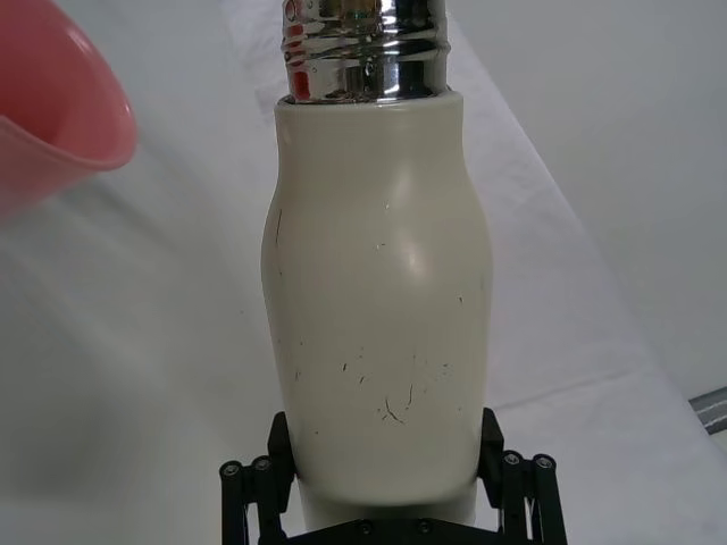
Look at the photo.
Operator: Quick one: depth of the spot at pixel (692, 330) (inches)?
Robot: 26.4 inches.
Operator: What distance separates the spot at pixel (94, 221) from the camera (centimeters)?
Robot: 22.7 centimeters.
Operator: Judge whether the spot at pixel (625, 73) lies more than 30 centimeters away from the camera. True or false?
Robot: True.
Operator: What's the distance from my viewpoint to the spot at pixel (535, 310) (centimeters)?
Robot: 53.7 centimeters.
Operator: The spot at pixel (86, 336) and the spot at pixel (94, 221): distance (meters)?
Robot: 0.069 meters.
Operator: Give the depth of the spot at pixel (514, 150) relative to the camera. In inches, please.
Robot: 24.1 inches.
